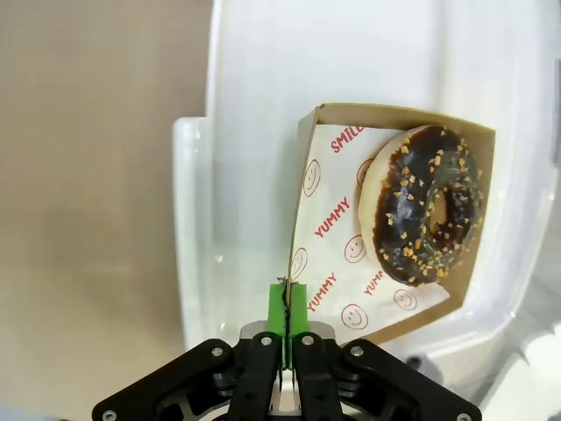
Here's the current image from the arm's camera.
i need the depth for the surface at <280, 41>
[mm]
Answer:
157
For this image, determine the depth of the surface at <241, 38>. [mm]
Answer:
148
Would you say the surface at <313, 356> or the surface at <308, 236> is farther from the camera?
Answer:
surface at <308, 236>
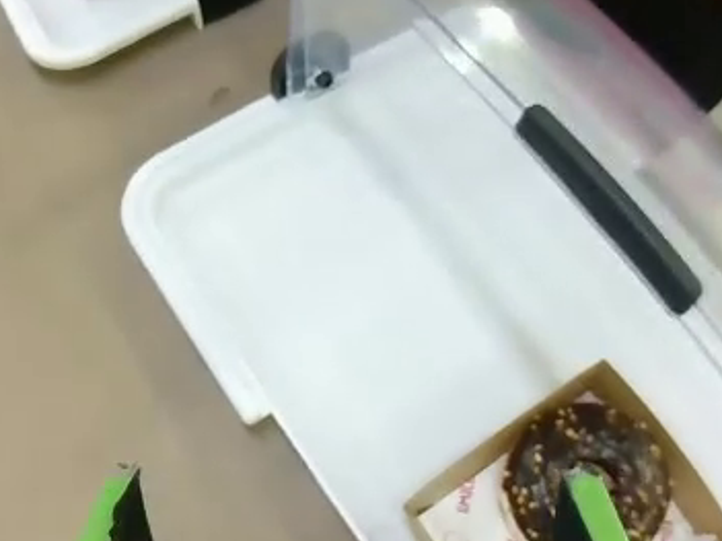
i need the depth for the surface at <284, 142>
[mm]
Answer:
485
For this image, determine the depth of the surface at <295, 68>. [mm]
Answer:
450
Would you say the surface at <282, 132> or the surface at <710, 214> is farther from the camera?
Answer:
surface at <282, 132>
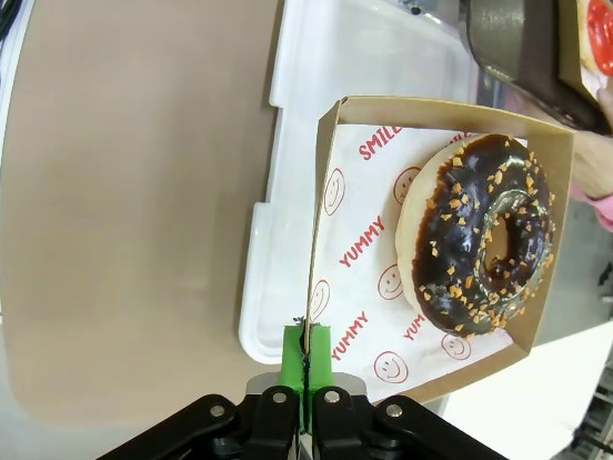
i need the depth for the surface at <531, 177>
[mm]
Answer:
173
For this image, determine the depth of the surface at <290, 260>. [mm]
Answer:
447
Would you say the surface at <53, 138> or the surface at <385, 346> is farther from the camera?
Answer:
surface at <53, 138>
